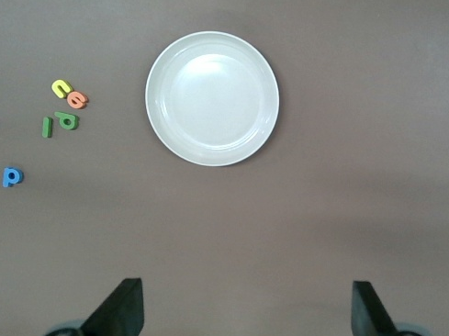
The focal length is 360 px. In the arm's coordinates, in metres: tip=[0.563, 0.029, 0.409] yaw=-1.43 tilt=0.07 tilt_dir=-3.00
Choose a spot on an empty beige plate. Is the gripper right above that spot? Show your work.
Empty beige plate: pixel (212, 97)
Going straight down, the gripper lands at: (264, 148)
Gap right in the picture ~ -0.079 m
Gap up in the picture ~ 0.081 m
Picture right, in the arm's axes = (cos(yaw), sin(yaw)) = (cos(-1.43), sin(-1.43)) = (0.140, -0.990)
Picture up, in the arm's axes = (-sin(yaw), cos(yaw)) = (0.990, 0.140)
Move = gap right * picture right + gap up * picture up = -0.079 * (0.140, -0.990) + 0.081 * (0.990, 0.140) = (0.069, 0.090) m
New position = tip + move = (0.563, 0.029) + (0.069, 0.090) = (0.632, 0.119) m
Length of the move = sqrt(0.069**2 + 0.090**2) = 0.113 m
Lined up (within 0.02 m)? 0.113 >= 0.02, so no
